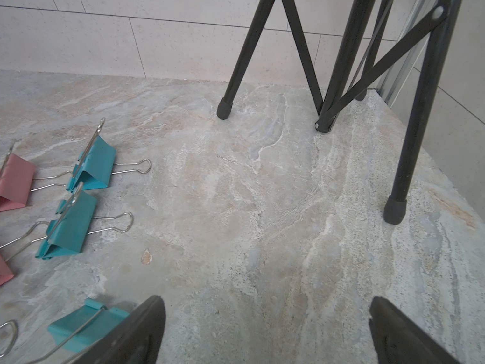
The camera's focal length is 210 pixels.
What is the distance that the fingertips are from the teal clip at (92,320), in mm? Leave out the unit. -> 117
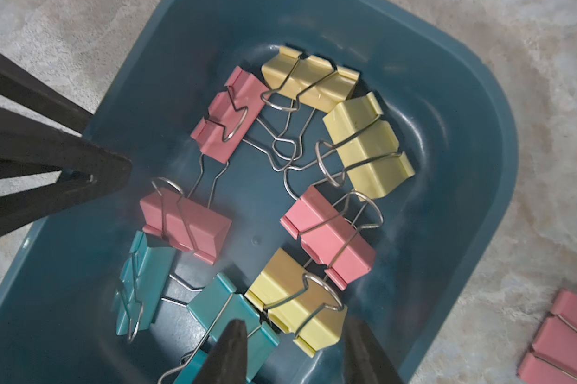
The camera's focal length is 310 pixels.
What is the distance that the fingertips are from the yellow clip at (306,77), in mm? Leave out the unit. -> 120
